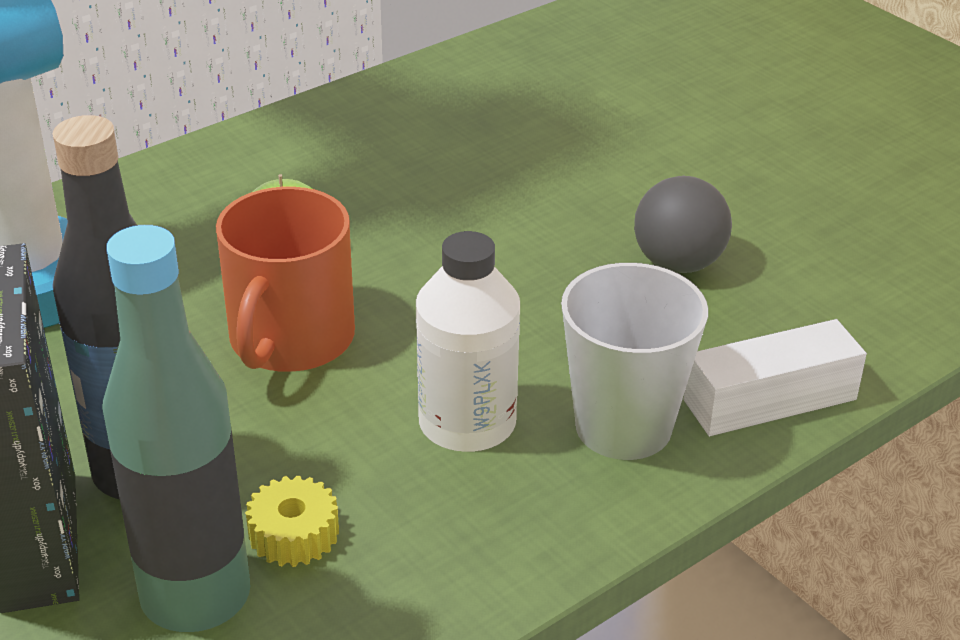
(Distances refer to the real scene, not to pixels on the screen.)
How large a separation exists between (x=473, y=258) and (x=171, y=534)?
226mm

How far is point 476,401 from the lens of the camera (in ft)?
2.946

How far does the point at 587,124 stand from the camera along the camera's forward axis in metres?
1.220

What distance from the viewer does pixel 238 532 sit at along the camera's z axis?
79.7 centimetres

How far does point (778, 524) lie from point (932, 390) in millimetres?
852

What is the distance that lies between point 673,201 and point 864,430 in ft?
0.655

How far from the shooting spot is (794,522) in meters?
1.777

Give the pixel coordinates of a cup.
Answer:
(627, 381)

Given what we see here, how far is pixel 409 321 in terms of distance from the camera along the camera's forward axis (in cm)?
102.0

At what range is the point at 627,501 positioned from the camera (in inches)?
35.07

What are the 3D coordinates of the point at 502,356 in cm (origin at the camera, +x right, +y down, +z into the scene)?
(1.3, 2.1, 88.6)

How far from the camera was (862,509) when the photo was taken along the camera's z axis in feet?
5.480

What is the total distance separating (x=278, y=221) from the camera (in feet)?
3.286

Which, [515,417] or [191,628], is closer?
[191,628]

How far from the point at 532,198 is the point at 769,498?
12.95 inches

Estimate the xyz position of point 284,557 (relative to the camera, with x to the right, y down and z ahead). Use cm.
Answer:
(-10.8, 13.1, 84.7)

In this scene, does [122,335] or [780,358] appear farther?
[780,358]

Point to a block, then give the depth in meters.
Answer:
(774, 377), 0.923 meters
